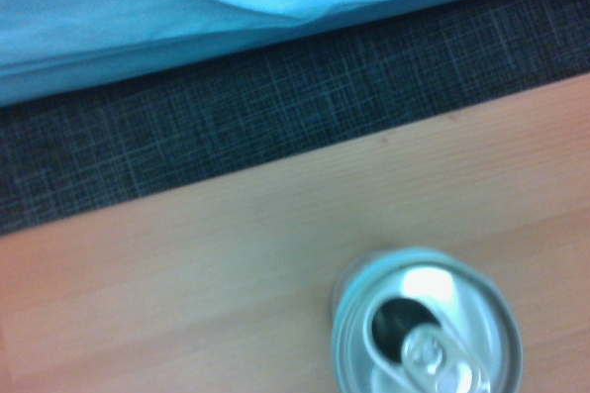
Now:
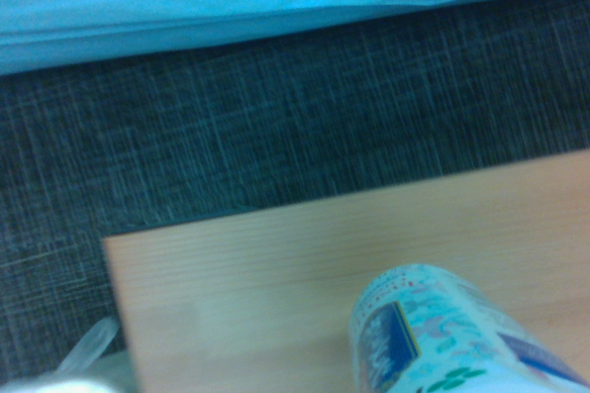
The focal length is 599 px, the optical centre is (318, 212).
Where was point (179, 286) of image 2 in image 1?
out of view
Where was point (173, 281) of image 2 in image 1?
out of view
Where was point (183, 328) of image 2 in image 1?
out of view
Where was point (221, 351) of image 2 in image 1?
out of view
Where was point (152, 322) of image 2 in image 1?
out of view
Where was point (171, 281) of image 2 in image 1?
out of view
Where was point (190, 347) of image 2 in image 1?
out of view
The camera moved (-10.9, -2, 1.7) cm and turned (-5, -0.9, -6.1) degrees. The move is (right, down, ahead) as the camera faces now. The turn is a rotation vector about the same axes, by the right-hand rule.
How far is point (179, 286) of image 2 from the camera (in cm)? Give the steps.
In image 1: out of view, so can't triangulate
Depth ≈ 29.7 cm
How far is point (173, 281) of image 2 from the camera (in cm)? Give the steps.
In image 1: out of view, so can't triangulate
Depth ≈ 29.7 cm
